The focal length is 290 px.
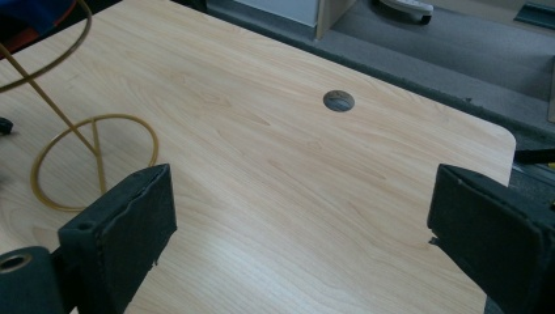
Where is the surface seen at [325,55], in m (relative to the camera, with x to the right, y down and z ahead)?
(0.257, -0.539, 1.514)

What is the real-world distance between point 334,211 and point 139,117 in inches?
12.39

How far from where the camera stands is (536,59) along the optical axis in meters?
1.503

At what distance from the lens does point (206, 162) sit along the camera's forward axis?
1.241 ft

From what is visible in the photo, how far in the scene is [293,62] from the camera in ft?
1.671

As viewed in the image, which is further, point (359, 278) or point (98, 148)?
point (98, 148)

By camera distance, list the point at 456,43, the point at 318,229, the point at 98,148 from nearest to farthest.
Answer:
the point at 318,229 < the point at 98,148 < the point at 456,43

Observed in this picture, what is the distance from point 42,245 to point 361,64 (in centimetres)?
146.6

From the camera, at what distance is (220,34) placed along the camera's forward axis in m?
0.561

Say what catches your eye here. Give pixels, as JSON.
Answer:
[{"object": "yellow cable", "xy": [156, 140]}]

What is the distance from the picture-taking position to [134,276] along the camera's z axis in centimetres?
7.0

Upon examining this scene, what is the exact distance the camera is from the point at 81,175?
14.40 inches

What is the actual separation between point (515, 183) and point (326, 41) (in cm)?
111.2

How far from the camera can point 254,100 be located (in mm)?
450

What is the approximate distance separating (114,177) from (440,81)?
4.903 ft

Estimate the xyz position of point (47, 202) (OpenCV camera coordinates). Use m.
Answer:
(-0.277, 0.055, 0.341)

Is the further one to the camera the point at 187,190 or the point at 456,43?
the point at 456,43

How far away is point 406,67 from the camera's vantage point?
1.458 meters
